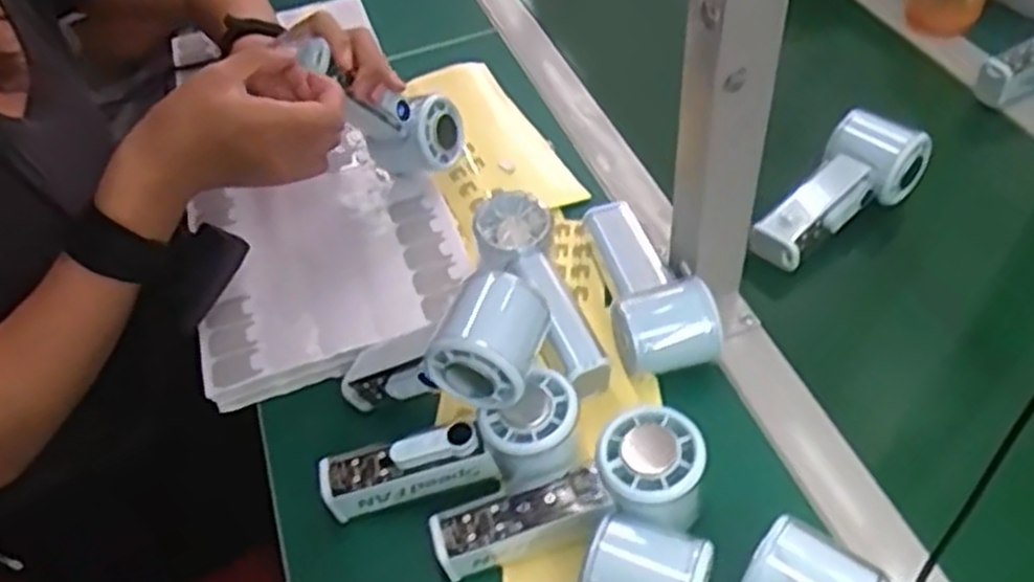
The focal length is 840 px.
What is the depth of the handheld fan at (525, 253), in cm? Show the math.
Edge pixels: (498, 190), (579, 397)
Real span ≈ 14.8 cm
Span in the image = √((579 - 498)² + (397 - 190)²) = 222 px
Distance from the camera = focal length × real span / span in the image = 840 × 14.8 / 222 = 56.0 cm
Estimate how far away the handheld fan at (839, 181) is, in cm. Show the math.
Edge pixels: (902, 125), (781, 269)
Real span ≈ 13.8 cm
Span in the image = √((902 - 781)² + (269 - 125)²) = 188 px
Distance from the camera = focal length × real span / span in the image = 840 × 13.8 / 188 = 61.7 cm
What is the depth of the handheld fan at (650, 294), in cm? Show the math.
Edge pixels: (623, 201), (670, 371)
Real span ≈ 11.9 cm
Span in the image = √((670 - 623)² + (371 - 201)²) = 176 px
Distance from the camera = focal length × real span / span in the image = 840 × 11.9 / 176 = 56.8 cm
